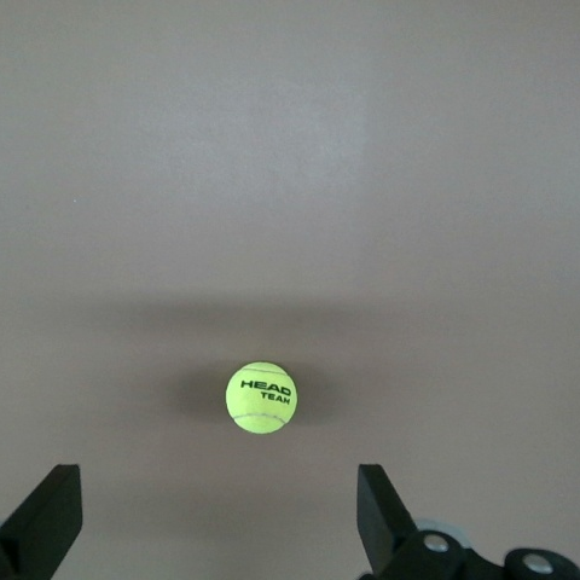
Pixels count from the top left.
The lateral move that lines the hand up with the tennis ball is 2.0 centimeters right.
In the gripper's forward direction, the gap from the tips to the tennis ball measures 24.6 centimeters.
